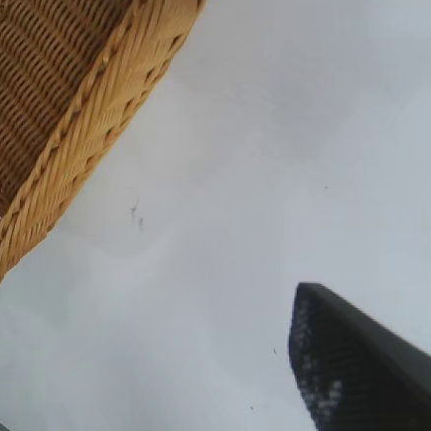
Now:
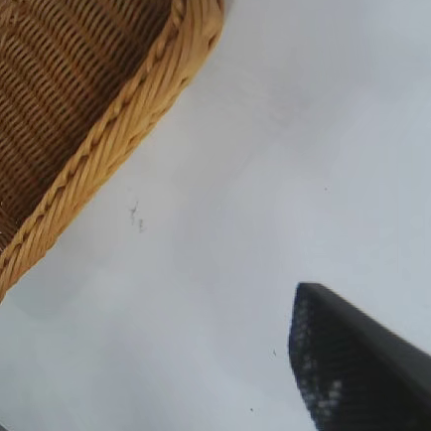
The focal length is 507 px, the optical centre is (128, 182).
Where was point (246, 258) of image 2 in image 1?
[246, 256]
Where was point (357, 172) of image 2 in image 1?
[357, 169]
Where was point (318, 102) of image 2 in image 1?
[317, 99]
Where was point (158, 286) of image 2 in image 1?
[157, 284]
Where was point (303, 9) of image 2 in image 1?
[302, 4]
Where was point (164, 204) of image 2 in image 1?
[163, 201]
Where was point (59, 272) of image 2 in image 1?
[58, 270]
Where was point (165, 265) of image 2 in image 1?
[164, 263]
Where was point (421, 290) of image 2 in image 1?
[422, 288]
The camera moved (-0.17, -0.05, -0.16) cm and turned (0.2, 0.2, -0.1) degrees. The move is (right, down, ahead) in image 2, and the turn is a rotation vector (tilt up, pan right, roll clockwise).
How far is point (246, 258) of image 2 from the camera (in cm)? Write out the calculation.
Same point in image 1: (246, 256)
Lens distortion: small
With the camera's turn undone = (246, 256) rotated by (-0.2, -0.2, 0.1) degrees = (244, 258)
Disparity in x = 244 - 246 = -2 px, too small to triangulate
Estimated depth ~ 27.5 cm
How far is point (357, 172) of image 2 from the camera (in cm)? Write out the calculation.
Same point in image 1: (357, 169)
Lens distortion: small
With the camera's turn undone = (357, 169) rotated by (-0.2, -0.2, 0.1) degrees = (355, 171)
Disparity in x = 355 - 357 = -2 px, too small to triangulate
Estimated depth ~ 23.8 cm
